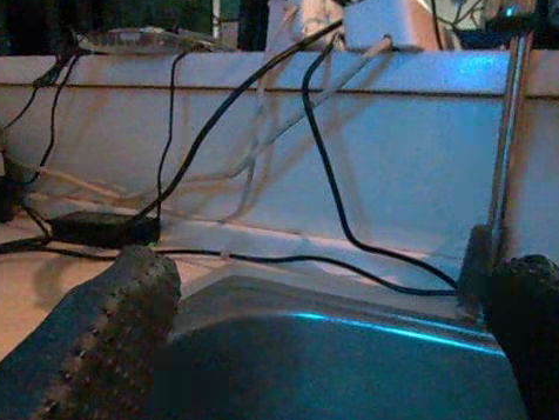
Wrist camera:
**Which is nearer to us in this shot, the spot at (251, 305) or the thin faucet stem at (504, 134)?**
the thin faucet stem at (504, 134)

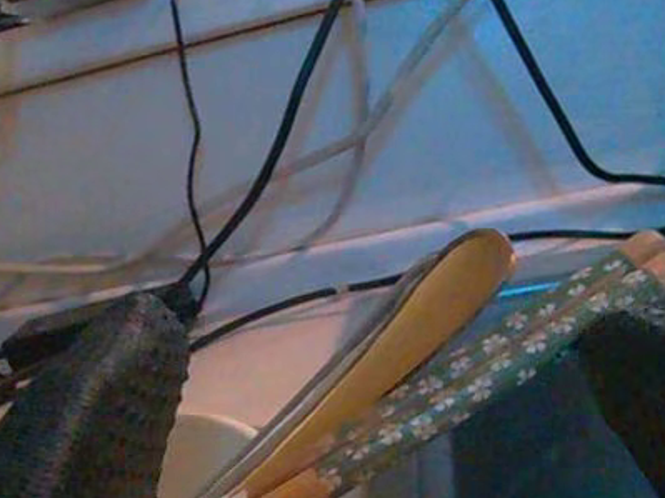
**Which is nearer to us in this shot, the wooden spoon at (379, 348) or the spot at (189, 184)?**
the wooden spoon at (379, 348)

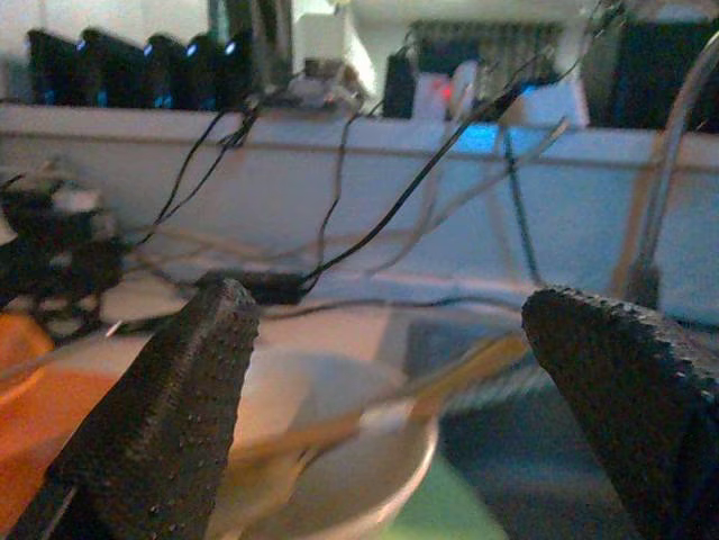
**Which is nearer to us in this shot, the spot at (281, 482) or the spot at (209, 56)?**
the spot at (281, 482)

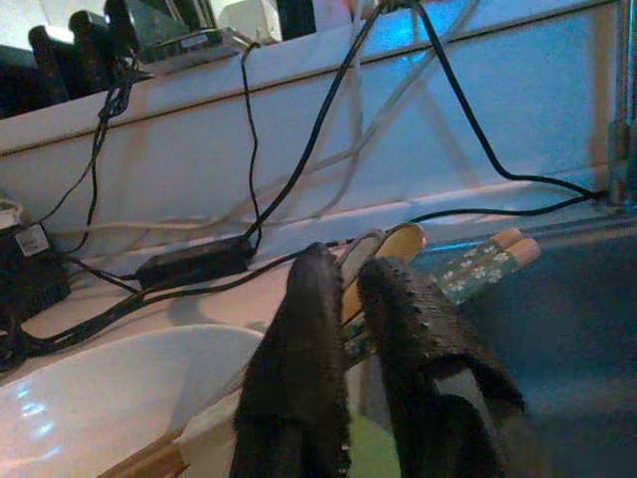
**Which is nearer to us in this shot, the spot at (206, 409) or the spot at (33, 138)?**
the spot at (206, 409)

